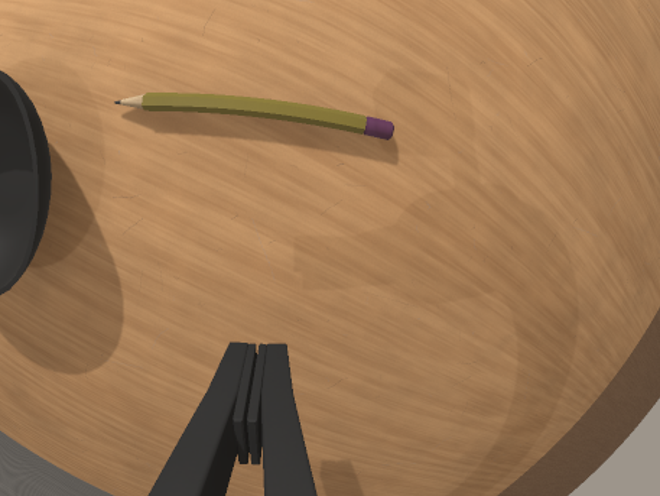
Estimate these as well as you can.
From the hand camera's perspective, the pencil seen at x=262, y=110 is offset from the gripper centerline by 8.6 centimetres up.
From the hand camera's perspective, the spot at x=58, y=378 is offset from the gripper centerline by 8.0 centimetres down.
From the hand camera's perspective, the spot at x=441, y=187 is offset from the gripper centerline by 5.3 centimetres up.
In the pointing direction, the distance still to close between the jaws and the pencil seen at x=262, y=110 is 6.1 centimetres.
